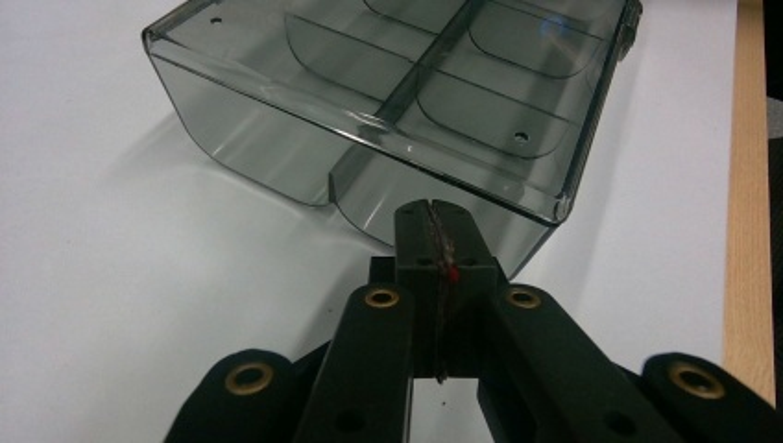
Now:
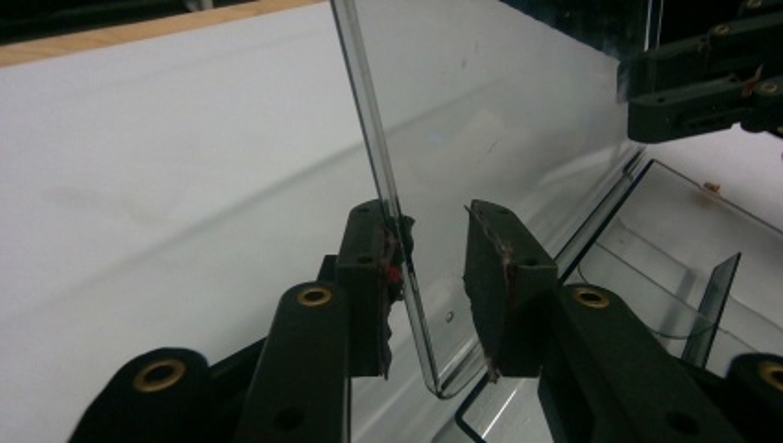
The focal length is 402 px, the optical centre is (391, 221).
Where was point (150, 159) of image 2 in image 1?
out of view
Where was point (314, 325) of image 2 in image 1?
on the gripper
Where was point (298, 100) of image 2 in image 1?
out of view
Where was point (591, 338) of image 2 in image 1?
on the gripper
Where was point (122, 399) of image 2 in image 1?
on the gripper
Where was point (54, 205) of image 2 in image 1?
out of view
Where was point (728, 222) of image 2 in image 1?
out of view
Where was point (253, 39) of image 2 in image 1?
out of view
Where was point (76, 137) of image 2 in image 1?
out of view
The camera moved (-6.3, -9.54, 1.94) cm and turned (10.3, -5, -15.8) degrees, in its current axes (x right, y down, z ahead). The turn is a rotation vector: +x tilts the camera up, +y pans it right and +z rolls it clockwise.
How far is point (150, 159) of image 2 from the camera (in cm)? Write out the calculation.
Same point in image 1: out of view, so can't triangulate
Depth by eye ≈ 20.9 cm
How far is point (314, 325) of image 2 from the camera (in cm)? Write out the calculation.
Same point in image 1: it moves with the camera, so can't triangulate
Depth by eye ≈ 6.3 cm
